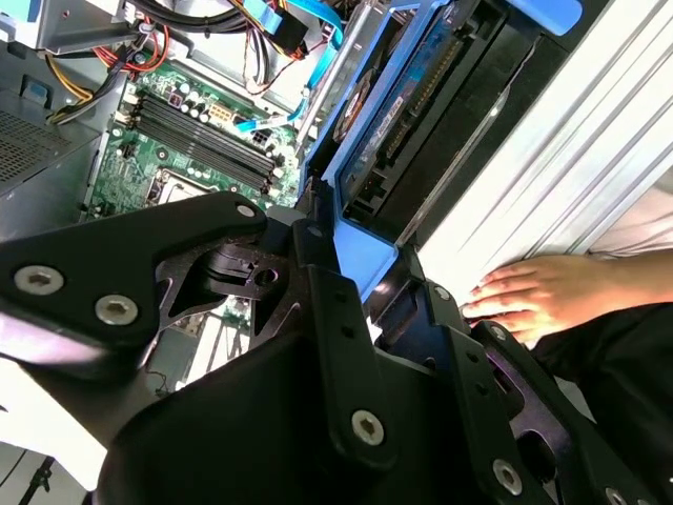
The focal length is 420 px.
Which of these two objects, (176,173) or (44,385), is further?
(176,173)

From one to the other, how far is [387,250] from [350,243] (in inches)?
0.50

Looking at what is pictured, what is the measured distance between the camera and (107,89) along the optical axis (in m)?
0.363

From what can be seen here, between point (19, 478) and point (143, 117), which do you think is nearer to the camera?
point (143, 117)

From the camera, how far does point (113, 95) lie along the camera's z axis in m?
0.380

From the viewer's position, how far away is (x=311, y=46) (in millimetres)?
363

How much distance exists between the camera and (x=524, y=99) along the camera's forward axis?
0.757 feet

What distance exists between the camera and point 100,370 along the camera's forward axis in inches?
2.49

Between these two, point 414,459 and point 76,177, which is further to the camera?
point 76,177

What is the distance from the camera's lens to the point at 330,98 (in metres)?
0.255

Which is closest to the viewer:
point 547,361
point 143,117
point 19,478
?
point 143,117

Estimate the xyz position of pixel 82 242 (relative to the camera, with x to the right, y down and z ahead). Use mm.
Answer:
(-45, -1, 74)

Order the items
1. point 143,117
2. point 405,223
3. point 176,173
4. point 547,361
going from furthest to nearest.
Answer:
point 547,361 > point 176,173 > point 143,117 > point 405,223

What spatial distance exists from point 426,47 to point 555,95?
1.105 ft

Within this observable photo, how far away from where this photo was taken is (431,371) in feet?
0.310

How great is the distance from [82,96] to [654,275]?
1.968ft

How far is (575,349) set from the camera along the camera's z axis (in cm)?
77.1

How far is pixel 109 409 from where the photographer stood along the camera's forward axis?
63mm

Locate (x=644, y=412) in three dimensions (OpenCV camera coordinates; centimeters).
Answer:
(45.6, 24.0, 60.7)

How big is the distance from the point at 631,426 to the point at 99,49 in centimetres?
81.6

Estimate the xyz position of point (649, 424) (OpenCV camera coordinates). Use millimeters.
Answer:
(456, 253, 597)

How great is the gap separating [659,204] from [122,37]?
817 mm
